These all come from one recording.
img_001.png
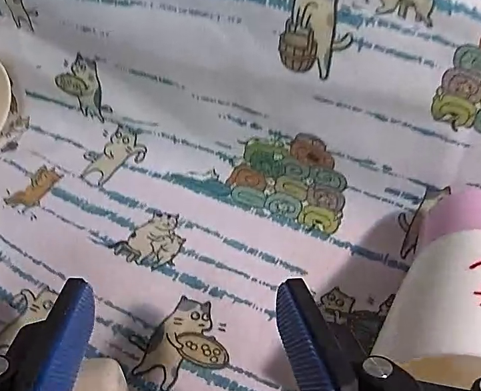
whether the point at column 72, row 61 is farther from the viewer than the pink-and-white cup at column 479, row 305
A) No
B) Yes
B
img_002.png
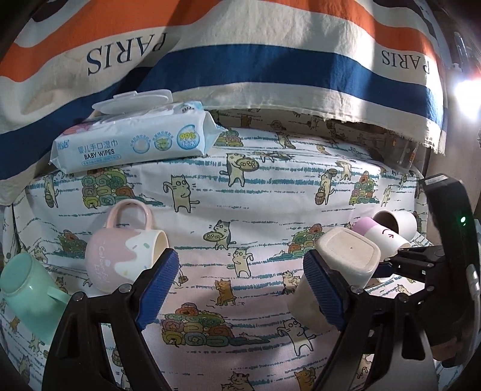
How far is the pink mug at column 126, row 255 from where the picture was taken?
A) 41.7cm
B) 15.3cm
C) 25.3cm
B
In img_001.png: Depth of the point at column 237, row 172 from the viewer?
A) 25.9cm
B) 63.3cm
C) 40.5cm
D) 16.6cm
A
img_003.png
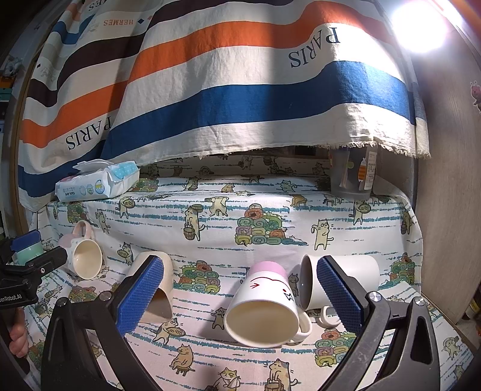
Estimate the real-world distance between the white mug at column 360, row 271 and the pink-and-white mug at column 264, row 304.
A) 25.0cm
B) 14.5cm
B
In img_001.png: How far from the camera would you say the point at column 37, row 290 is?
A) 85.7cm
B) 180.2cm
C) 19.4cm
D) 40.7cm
C
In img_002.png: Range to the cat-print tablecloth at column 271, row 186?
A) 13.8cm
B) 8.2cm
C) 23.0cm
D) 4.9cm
C
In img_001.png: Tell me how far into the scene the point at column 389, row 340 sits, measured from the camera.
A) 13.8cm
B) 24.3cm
A
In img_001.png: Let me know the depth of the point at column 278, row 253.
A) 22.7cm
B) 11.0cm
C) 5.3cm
A
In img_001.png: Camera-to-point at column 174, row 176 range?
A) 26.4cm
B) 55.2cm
A
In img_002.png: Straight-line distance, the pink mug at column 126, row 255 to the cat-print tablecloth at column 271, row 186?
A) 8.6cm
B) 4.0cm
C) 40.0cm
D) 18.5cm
D
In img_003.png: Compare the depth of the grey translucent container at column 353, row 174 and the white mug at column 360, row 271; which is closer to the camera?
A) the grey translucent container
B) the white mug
B
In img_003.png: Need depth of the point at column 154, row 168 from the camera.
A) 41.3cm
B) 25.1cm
A
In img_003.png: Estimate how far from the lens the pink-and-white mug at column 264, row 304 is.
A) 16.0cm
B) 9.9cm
A
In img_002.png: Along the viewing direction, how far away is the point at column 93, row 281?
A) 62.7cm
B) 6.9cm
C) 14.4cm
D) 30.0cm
C
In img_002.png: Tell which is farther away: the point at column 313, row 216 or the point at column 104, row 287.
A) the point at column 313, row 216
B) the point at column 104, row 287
A
